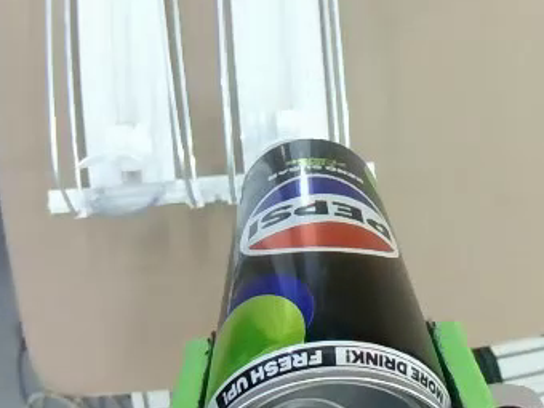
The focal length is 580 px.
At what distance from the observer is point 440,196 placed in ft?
1.453

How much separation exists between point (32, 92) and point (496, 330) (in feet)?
1.390

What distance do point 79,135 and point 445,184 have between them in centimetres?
28.6

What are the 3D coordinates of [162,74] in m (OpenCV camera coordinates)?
(-0.081, -0.095, 0.415)

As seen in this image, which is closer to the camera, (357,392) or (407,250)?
(357,392)

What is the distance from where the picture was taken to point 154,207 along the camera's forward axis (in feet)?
1.436

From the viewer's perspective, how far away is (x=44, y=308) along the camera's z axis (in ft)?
1.469

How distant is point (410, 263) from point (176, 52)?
243 millimetres

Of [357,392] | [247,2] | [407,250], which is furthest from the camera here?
[407,250]

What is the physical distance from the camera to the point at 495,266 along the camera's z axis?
45.2 cm

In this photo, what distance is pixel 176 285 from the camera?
448mm

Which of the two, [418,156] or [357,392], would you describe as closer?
[357,392]

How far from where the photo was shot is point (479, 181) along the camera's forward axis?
0.442 metres

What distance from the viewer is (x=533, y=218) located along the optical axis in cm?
44.7

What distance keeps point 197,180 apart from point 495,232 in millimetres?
240

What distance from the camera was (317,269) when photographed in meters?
0.133

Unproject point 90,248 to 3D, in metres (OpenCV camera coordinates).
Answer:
(-0.142, 0.036, 0.441)
